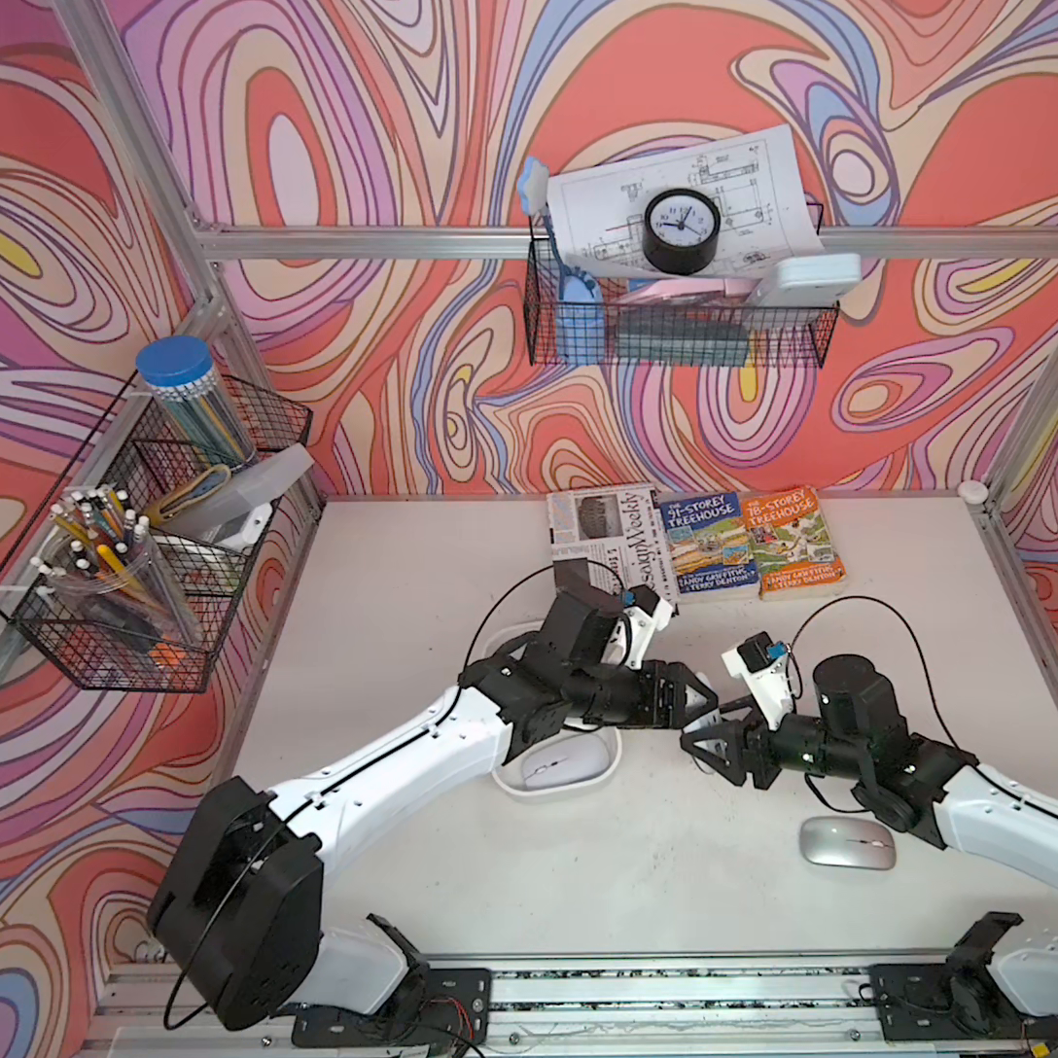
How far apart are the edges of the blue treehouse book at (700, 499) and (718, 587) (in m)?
0.171
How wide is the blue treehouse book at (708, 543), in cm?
12.5
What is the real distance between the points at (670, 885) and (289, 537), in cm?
83.1
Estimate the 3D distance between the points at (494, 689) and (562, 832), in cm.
37.3
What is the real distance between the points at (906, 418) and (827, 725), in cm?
68.2
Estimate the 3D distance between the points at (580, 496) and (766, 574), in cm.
33.0
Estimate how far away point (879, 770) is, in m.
0.639
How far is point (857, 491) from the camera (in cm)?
126.9
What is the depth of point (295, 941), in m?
0.425
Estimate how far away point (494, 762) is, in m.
0.568
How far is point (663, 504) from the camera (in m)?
1.188
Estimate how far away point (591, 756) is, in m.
0.909
